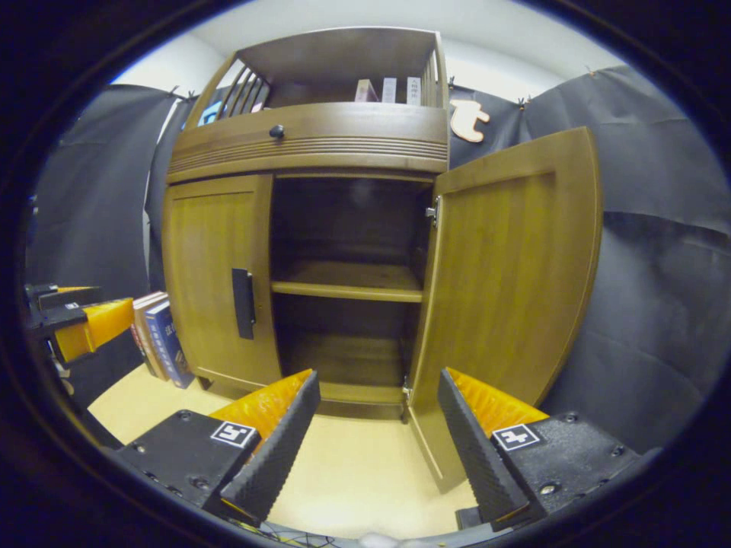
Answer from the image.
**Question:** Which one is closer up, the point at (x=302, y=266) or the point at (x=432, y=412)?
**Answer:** The point at (x=432, y=412).

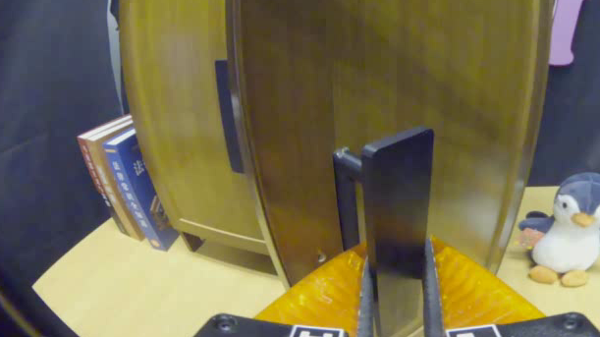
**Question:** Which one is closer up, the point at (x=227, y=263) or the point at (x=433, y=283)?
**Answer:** The point at (x=433, y=283).

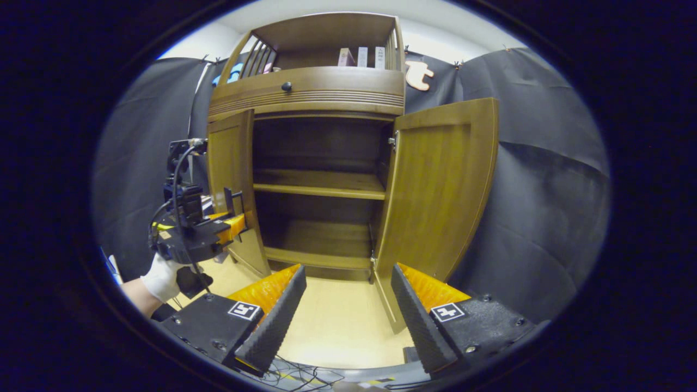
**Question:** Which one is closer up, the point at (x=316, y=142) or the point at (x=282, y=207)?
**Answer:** The point at (x=316, y=142).

